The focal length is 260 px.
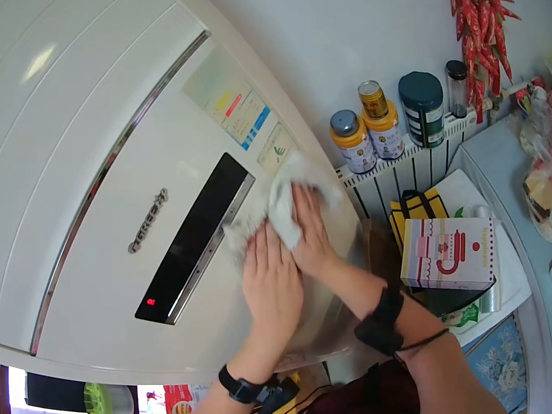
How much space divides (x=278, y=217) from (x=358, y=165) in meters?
0.502

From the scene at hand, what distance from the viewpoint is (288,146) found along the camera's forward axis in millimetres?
349

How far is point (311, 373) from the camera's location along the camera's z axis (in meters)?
0.964

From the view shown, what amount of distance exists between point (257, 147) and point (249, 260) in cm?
14.0

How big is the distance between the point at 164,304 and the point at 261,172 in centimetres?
19.9

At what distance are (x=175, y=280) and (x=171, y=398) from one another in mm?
554

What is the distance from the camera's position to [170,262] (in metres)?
0.250

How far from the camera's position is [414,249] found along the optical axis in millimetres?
497

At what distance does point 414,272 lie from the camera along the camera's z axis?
0.476 meters

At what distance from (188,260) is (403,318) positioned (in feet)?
0.974

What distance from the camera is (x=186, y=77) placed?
0.208 metres

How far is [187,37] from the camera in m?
0.200

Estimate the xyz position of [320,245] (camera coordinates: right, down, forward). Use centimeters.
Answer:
(6.2, 5.2, 34.4)

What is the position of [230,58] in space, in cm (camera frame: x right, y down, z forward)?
(-4.4, -16.5, 24.5)

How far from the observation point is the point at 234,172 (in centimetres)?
28.8

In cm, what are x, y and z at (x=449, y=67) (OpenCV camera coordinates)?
(51.0, -39.5, 52.2)

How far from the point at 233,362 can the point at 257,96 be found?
0.340 m

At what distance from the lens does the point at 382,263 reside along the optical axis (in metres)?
0.944
